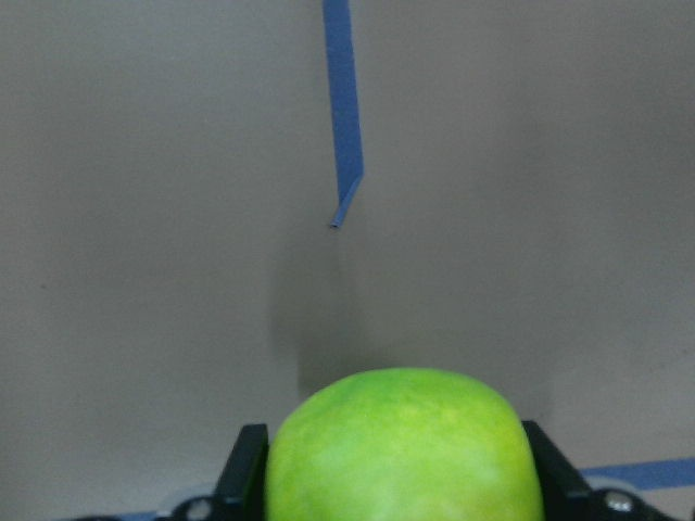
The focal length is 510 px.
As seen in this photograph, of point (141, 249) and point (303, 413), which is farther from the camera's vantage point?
point (141, 249)

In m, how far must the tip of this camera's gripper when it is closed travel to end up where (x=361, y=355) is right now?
0.05

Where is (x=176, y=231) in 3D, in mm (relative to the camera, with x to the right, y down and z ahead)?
(-69, -12, 202)

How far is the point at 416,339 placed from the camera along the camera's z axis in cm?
20.2

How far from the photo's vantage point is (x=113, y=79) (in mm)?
202

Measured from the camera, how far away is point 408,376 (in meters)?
0.17

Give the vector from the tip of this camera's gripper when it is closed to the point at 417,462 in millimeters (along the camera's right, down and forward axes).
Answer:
(7, -2, -21)

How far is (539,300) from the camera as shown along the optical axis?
20.1 cm

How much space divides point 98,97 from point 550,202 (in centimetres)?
18.5

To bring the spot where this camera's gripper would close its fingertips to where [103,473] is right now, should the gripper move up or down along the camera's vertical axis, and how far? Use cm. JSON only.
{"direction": "down", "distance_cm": 2.8}

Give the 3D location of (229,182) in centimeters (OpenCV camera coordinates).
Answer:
(-4.8, -3.1, 20.2)

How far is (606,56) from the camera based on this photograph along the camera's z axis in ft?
0.66

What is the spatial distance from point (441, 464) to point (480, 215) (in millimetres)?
100

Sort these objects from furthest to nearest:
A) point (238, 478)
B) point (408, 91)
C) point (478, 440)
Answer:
point (408, 91) > point (478, 440) > point (238, 478)

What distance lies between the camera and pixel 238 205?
0.20 meters

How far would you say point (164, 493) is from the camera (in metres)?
0.20

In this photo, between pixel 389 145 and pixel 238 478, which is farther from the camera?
pixel 389 145

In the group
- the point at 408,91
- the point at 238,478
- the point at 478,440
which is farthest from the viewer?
the point at 408,91

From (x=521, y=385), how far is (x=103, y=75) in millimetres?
208

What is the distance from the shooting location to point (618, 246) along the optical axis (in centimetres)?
20.2

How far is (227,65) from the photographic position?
201mm

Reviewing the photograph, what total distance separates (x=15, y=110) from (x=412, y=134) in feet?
0.52

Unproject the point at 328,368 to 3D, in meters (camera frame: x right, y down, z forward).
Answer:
(-0.009, 0.043, 0.203)

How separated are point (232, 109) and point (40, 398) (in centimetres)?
13.9

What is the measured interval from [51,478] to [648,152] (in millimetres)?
273

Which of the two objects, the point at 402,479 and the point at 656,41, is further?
the point at 656,41

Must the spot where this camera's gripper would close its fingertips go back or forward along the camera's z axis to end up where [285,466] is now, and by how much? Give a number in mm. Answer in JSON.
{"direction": "back", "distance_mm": 19}
